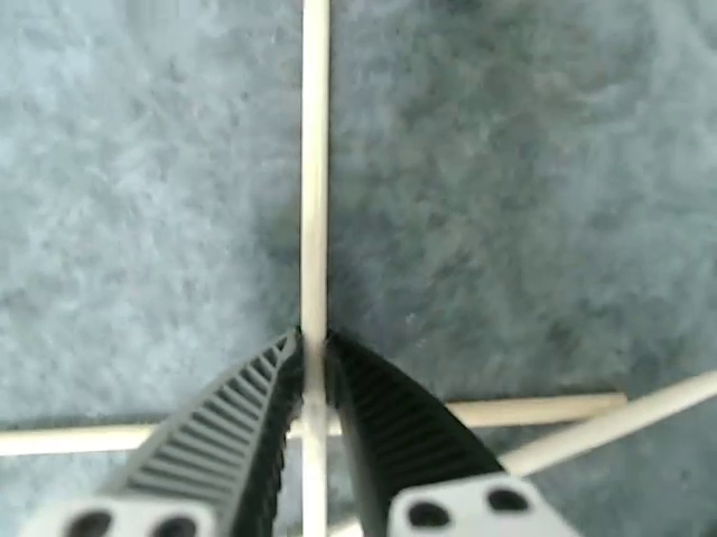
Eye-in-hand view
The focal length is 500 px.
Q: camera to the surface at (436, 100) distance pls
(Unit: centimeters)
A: ~10.8 cm
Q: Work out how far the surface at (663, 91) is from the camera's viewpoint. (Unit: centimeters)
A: ~10.1 cm
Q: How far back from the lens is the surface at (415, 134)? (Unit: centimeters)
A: ~11.0 cm
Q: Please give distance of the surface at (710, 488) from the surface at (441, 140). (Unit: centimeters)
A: ~10.3 cm
